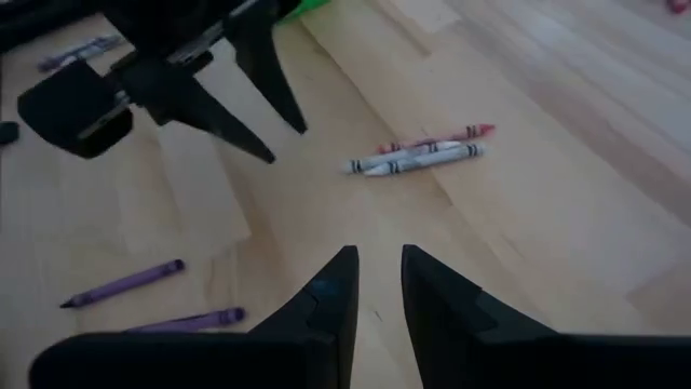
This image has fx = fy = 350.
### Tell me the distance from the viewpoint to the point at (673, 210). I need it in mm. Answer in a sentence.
The point at (673, 210) sits 229 millimeters from the camera.

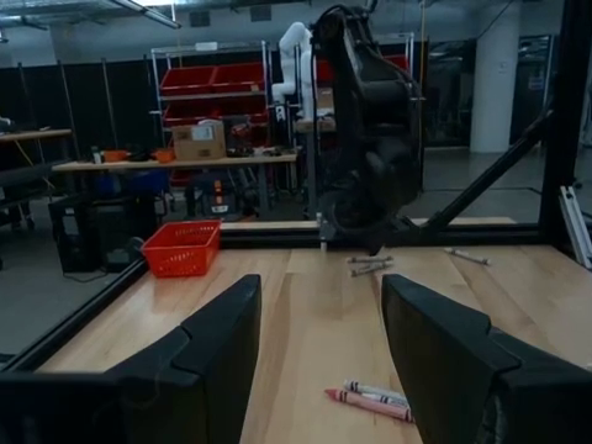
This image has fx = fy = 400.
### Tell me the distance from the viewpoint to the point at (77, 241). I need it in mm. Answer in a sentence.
The point at (77, 241) sits 2752 millimeters from the camera.

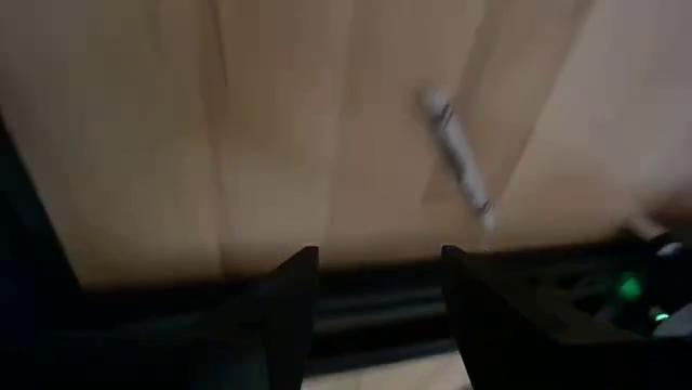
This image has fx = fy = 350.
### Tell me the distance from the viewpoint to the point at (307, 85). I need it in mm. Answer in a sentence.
The point at (307, 85) sits 113 millimeters from the camera.

